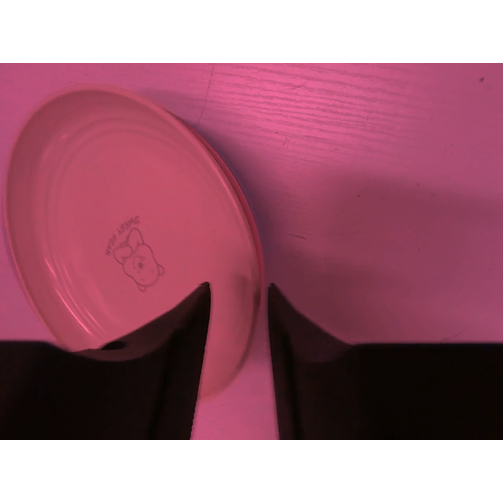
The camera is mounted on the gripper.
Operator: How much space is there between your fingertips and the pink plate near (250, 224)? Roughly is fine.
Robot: About 4 centimeters
